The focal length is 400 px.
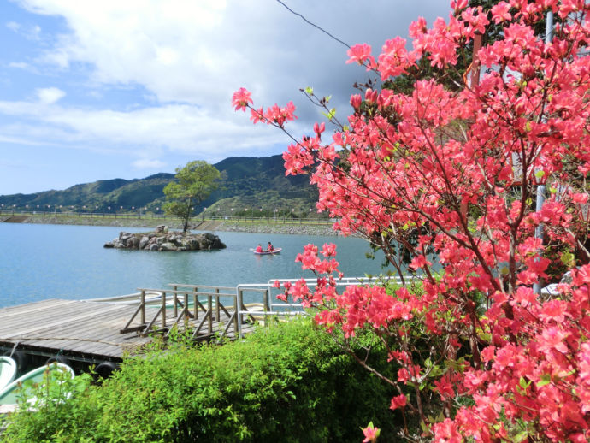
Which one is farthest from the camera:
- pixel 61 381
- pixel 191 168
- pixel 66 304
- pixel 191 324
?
pixel 191 168

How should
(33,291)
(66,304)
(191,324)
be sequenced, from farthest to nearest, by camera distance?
(33,291), (66,304), (191,324)

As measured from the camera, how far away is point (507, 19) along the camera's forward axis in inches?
93.7

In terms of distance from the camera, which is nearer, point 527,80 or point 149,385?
point 527,80

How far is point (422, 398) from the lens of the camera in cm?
567

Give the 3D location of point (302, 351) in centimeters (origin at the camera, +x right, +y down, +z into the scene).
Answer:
(7, 133, 404)

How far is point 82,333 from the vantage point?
9.13m

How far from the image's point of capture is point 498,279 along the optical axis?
3018 millimetres

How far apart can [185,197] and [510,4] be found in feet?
178

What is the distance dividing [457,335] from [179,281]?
74.5 ft

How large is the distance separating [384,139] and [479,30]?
94cm

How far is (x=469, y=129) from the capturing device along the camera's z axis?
293cm

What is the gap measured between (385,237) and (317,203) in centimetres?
80

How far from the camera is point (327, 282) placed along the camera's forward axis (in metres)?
4.34

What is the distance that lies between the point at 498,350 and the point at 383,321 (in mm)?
1071

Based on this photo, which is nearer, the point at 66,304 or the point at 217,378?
the point at 217,378

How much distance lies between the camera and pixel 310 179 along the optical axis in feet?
12.9

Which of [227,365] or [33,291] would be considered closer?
[227,365]

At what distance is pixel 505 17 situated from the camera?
7.71 ft

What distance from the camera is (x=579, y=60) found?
2.60 m

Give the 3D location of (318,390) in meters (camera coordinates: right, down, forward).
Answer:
(0.24, 1.73, 4.06)

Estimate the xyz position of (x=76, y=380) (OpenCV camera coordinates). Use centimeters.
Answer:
(-154, 112, 280)

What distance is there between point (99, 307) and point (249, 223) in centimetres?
6231
